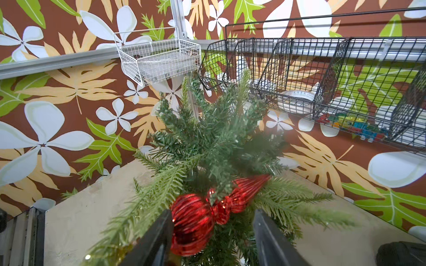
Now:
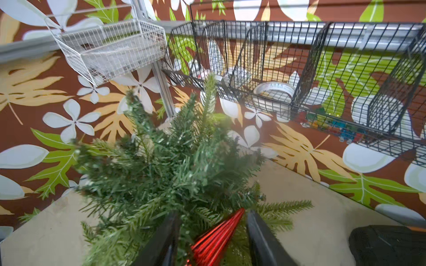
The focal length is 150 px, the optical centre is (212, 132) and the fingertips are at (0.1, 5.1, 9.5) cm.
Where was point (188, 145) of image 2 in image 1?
[227, 118]
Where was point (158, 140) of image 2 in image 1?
[206, 110]
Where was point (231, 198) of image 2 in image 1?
[258, 168]
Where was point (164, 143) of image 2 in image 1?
[210, 113]
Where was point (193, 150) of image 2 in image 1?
[231, 122]
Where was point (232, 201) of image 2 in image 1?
[258, 171]
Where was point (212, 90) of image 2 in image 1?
[245, 88]
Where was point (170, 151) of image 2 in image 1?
[215, 118]
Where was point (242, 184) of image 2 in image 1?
[268, 159]
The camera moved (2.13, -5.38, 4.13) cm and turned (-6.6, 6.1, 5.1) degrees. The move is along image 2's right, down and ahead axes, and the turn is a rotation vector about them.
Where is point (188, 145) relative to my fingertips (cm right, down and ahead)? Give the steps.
Same point in image 1: (227, 118)
Lens distortion: small
With the camera's turn undone = (227, 118) rotated by (6.6, -6.1, -5.1) degrees = (209, 100)
Disparity in y = 100 − 145 = -45 px
Pixels from centre = 100 − 132 = -32 px
Depth = (focal length × move down − pixels from centre × move ahead) / disparity = (150 × (-5.38) − (-32) × 4.13) / (-45) = (-807 − (-132.16)) / (-45) = -674.84 / (-45) = 15.0 cm
Right of the camera = (x − centre x) × depth / focal length = (188 − 212) × 15.0 / 150 = -2.4 cm
Down from the camera = (y − centre y) × depth / focal length = (145 − 132) × 15.0 / 150 = 1.3 cm
Offset = (right, down, depth) − fingertips = (-2.4, 1.3, 15.0) − (0.1, 5.1, 9.5) = (-2.5, -3.8, 5.5) cm
Between the fingers? no
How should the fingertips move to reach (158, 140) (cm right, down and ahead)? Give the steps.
Same point in image 1: (206, 110)
Lens distortion: small
With the camera's turn undone = (206, 110) rotated by (6.6, -6.1, -5.1) degrees = (187, 93)
Disparity in y = 93 − 140 = -47 px
Pixels from centre = 93 − 132 = -39 px
Depth = (focal length × move down − pixels from centre × move ahead) / disparity = (150 × (-5.38) − (-39) × 4.13) / (-47) = (-807 − (-161.07)) / (-47) = -645.93 / (-47) = 13.7 cm
Right of the camera = (x − centre x) × depth / focal length = (158 − 212) × 13.7 / 150 = -4.9 cm
Down from the camera = (y − centre y) × depth / focal length = (140 − 132) × 13.7 / 150 = 0.7 cm
Offset = (right, down, depth) − fingertips = (-4.9, 0.7, 13.7) − (0.1, 5.1, 9.5) = (-5.0, -4.4, 4.2) cm
Between the fingers? no
